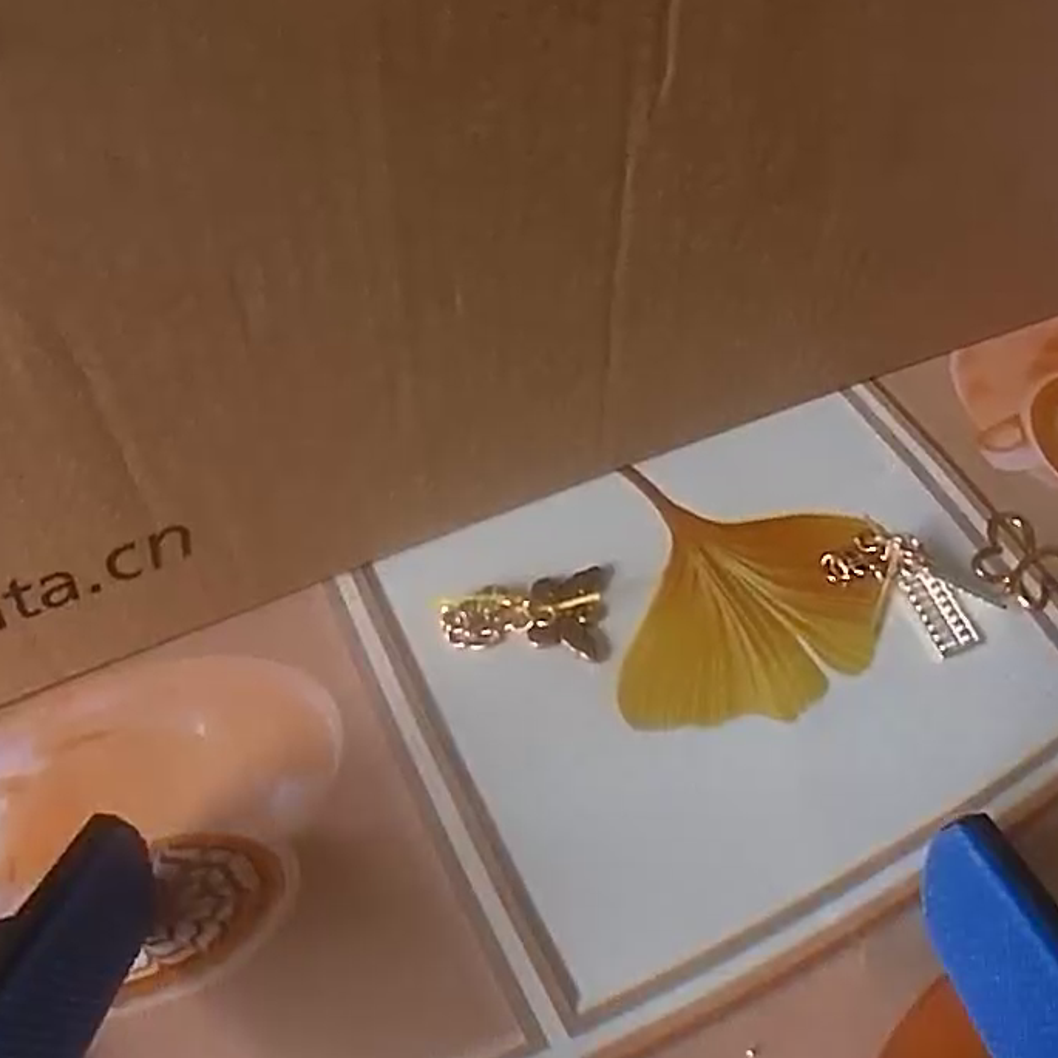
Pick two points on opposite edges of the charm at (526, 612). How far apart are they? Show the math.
Actual size: about 2.4 cm
Edges: (436, 610), (604, 614)
Size in pixels = sqrt((604 - 436)^2 + (614 - 610)^2) = 168 px
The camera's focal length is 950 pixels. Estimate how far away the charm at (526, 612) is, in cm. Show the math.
Depth = focal length * actual size / size in pixels = 950 * 2.4 / 168 = 13.6 cm
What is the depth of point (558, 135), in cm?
9.4
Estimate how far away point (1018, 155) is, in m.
0.128
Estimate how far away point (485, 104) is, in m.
0.087
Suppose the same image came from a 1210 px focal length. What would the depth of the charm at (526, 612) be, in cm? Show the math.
Depth = focal length * actual size / size in pixels = 1210 * 2.4 / 168 = 17.3 cm
